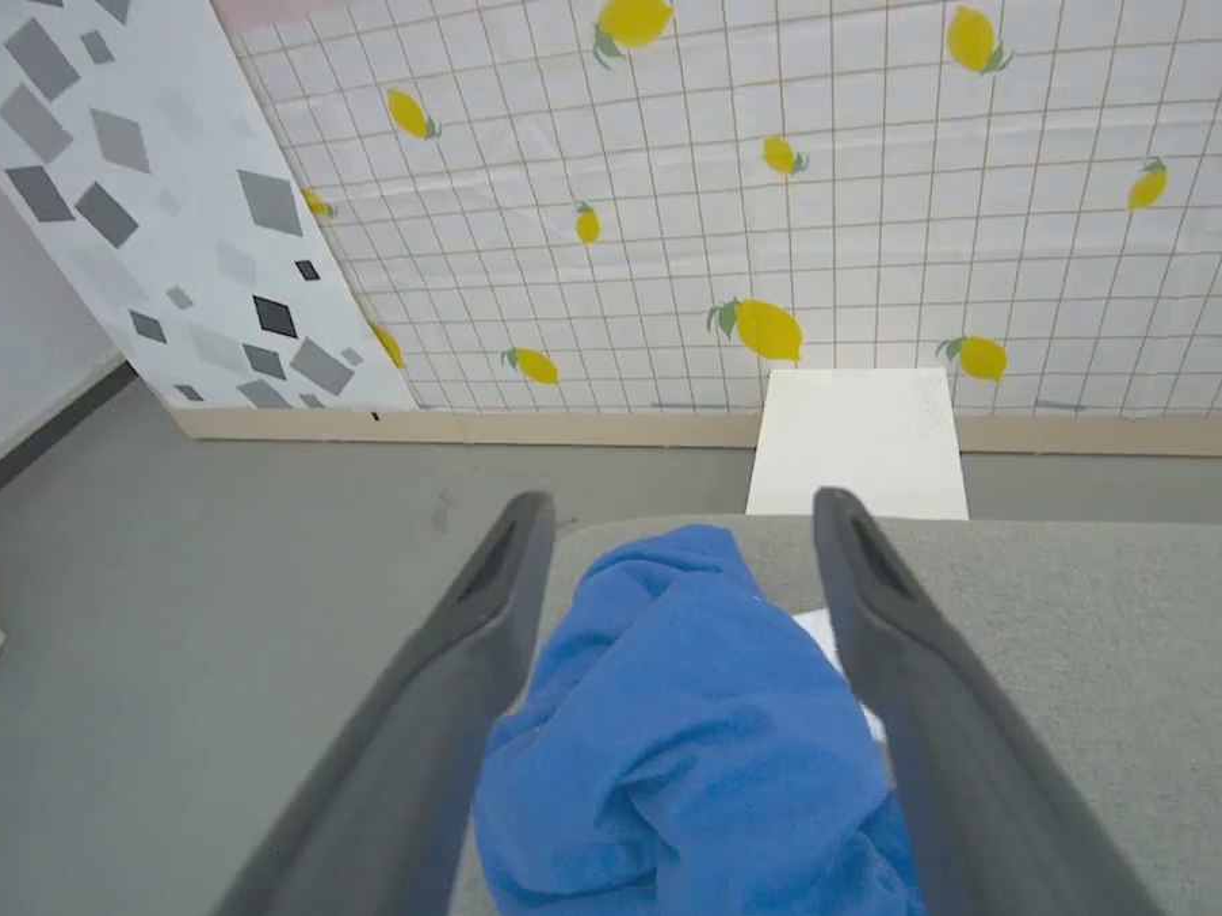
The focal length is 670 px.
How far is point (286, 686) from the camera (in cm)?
73.6
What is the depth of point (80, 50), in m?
0.675
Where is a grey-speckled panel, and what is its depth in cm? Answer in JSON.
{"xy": [132, 178], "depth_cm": 77.8}
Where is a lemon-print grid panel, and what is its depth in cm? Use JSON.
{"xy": [875, 203], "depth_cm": 63.0}
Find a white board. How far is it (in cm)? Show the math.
Pixel: (862, 441)
Edge pixels: (759, 439), (957, 439)
Span in pixels = 957 − 759 = 198 px
True span ≈ 19.4 cm
Distance = focal length × true span ÷ span in pixels = 670 × 19.4 ÷ 198 = 65.6 cm
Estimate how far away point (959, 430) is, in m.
0.784
